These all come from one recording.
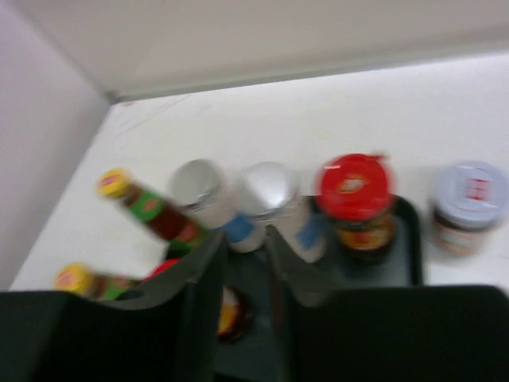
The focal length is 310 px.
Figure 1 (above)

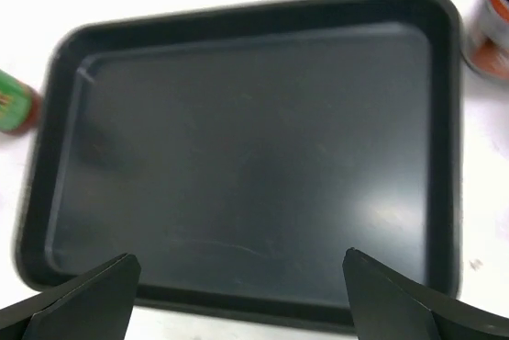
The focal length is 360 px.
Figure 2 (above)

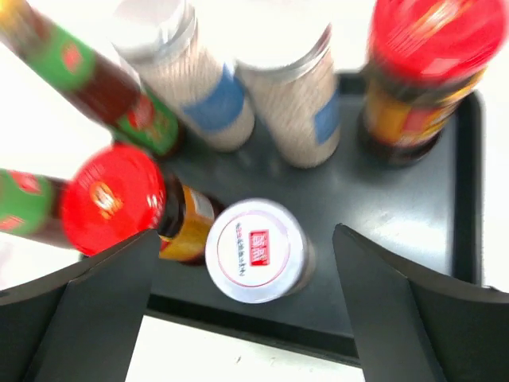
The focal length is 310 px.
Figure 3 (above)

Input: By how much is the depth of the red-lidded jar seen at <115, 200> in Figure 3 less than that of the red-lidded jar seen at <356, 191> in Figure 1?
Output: 0.092 metres.
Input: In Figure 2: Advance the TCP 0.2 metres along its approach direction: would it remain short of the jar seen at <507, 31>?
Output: No.
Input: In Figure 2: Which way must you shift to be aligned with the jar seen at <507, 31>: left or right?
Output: Right.
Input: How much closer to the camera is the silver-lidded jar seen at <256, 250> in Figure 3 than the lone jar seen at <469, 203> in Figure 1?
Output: 0.083 metres.
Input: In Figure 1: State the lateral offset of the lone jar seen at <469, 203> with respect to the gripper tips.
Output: 0.190 metres to the right.
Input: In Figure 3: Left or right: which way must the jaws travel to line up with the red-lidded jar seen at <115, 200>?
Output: Left.
